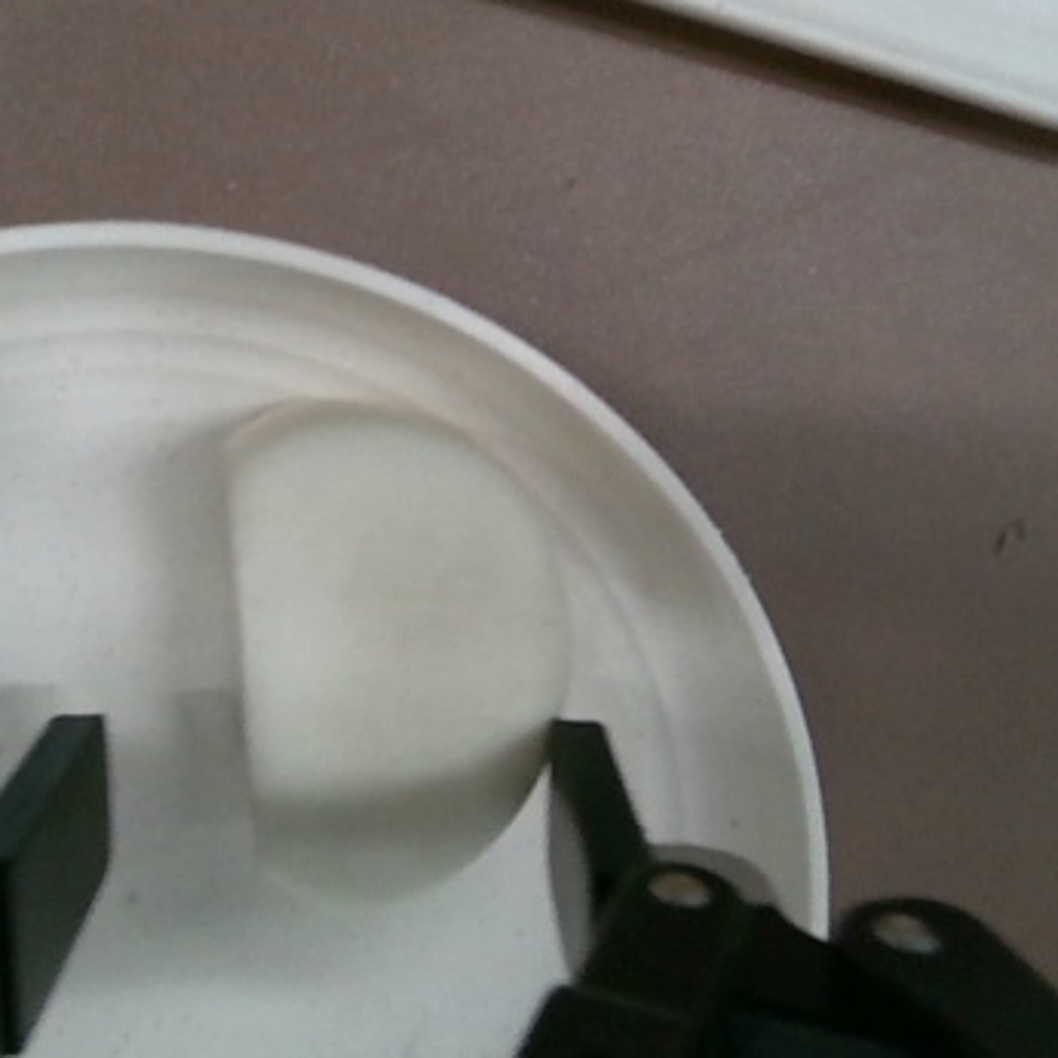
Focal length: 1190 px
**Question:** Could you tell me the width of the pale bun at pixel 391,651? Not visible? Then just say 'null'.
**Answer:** Just about 4.0 cm.

